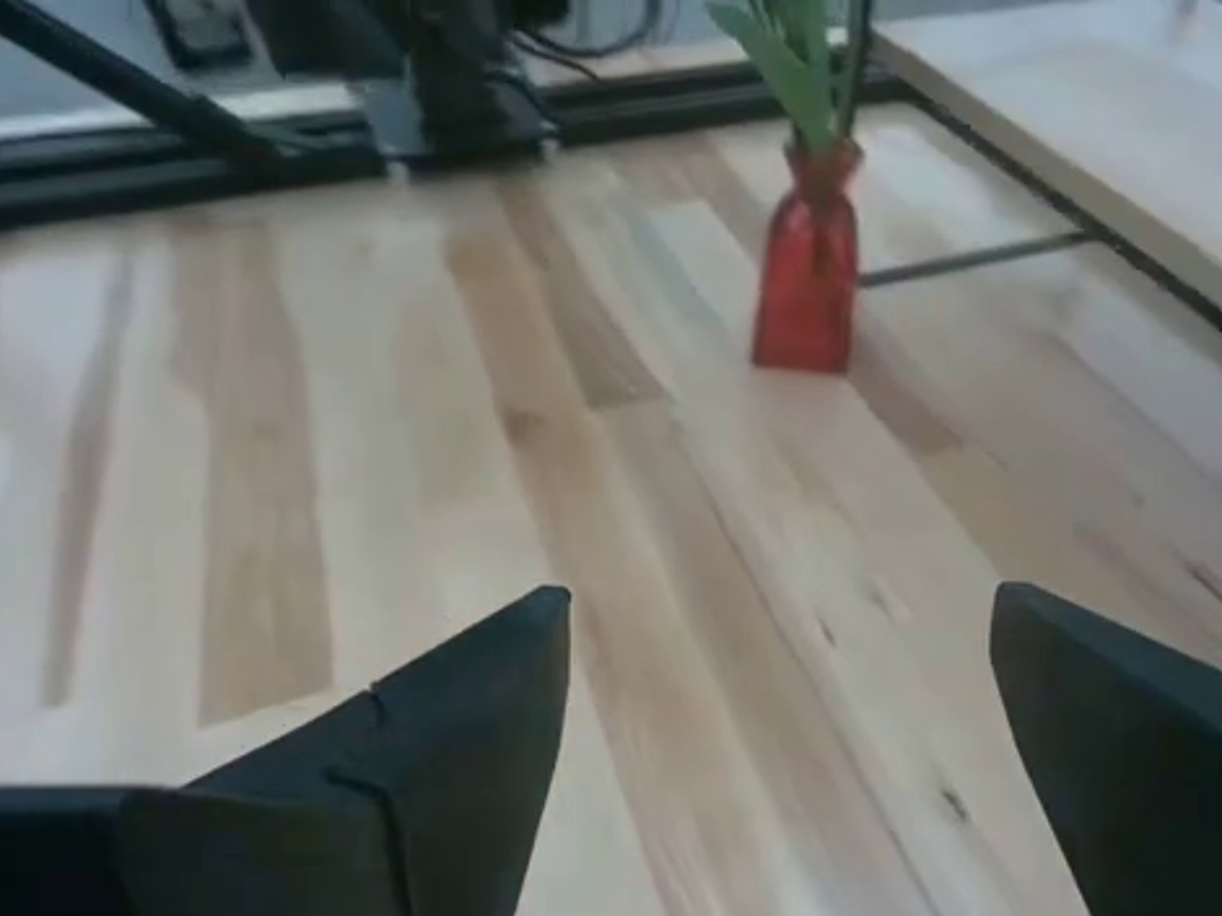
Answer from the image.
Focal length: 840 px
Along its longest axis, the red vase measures 4.3 in.
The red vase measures 1.8 in across.
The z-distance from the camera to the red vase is 16.4 in.
